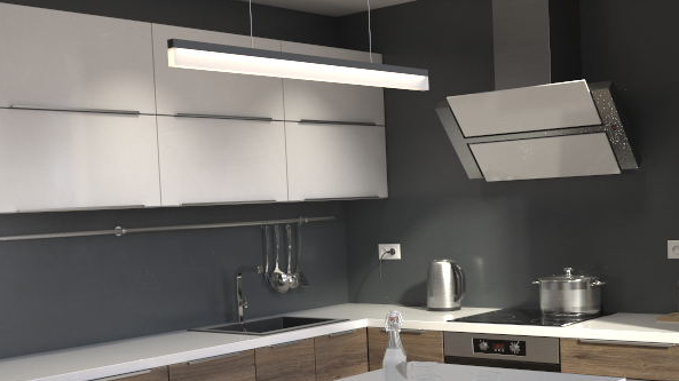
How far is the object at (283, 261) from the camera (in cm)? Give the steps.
Edges: (278, 223), (283, 293)
Real size ≈ 37.5 cm
Size in the image = √((283 − 278)² + (293 − 223)²) = 70 px
Focal length ≈ 1020 px
Depth = focal length × real size / size in the image = 1020 × 37.5 / 70 = 546.4 cm
